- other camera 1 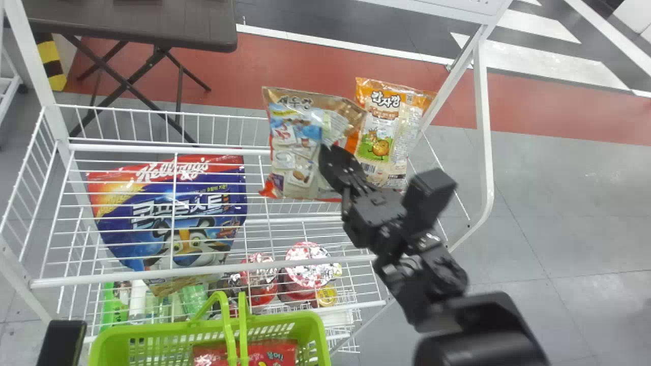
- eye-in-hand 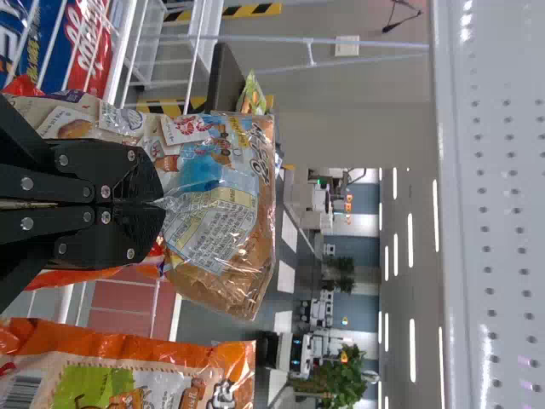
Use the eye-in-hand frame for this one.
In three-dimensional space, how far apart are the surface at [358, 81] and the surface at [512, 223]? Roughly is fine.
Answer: The distance is about 1505 mm.
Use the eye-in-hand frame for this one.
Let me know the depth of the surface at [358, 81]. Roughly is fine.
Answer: Estimated at 1623 mm.
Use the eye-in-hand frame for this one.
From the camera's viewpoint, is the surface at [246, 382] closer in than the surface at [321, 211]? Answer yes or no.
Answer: Yes.
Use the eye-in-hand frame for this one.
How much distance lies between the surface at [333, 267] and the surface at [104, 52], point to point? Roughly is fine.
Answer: My estimate is 8667 mm.
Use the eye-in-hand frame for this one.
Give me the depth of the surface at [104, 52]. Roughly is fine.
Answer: Maybe 378 mm.
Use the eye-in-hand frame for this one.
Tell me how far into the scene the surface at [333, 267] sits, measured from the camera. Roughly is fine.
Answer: Close to 8681 mm.
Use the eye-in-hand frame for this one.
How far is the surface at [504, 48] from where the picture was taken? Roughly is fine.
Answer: The camera is 299 mm from the surface at [504, 48].
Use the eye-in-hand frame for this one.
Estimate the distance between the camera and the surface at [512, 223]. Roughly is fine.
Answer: 261 mm or so.
